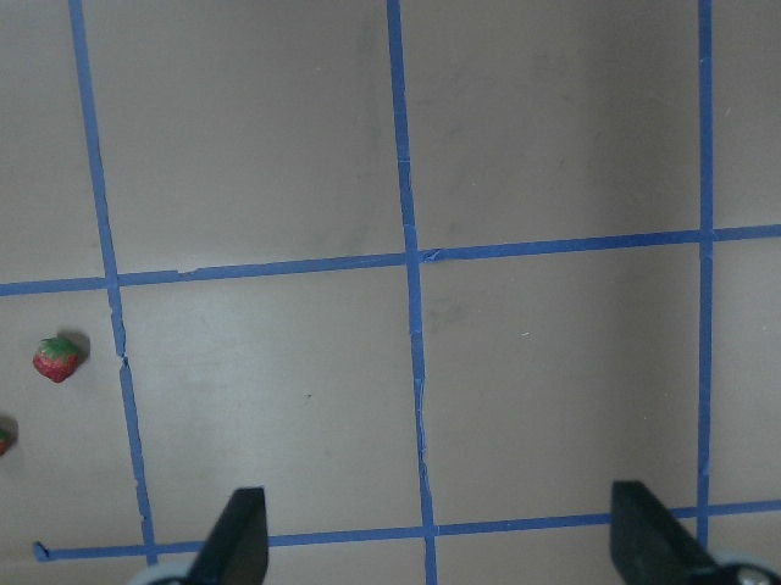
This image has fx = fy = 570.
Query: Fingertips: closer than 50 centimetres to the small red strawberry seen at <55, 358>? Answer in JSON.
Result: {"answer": true}
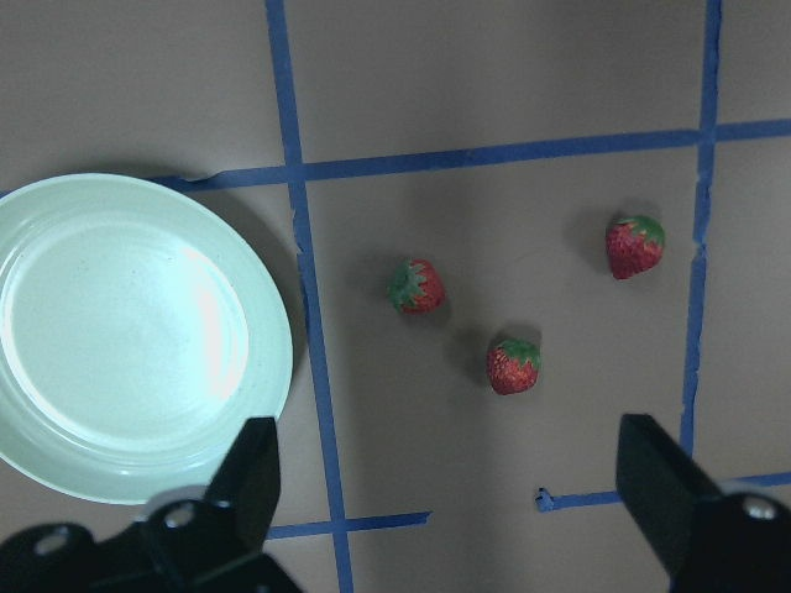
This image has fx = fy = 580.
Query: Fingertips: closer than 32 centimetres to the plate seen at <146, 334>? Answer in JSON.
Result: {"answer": true}
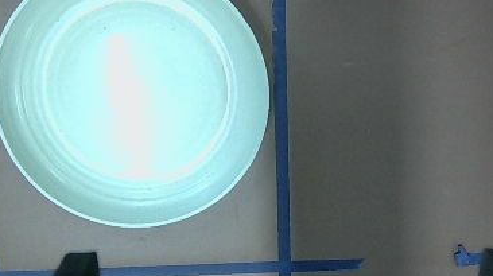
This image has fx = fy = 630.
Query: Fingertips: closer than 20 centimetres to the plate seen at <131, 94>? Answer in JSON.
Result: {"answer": false}
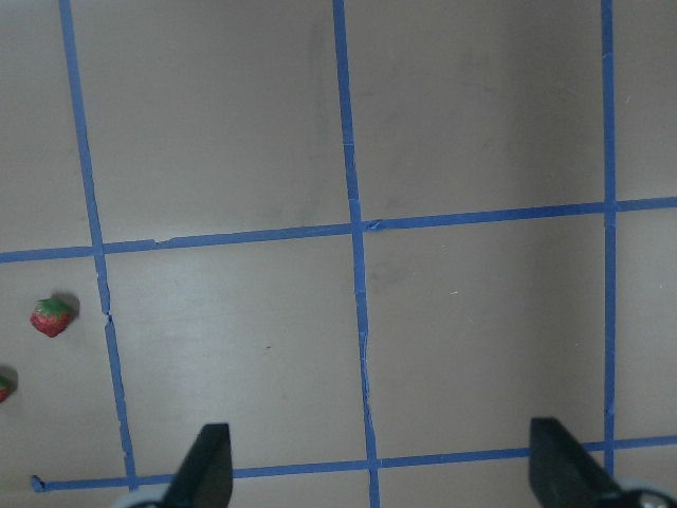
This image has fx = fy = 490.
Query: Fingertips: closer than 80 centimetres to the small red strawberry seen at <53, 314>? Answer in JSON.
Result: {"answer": true}
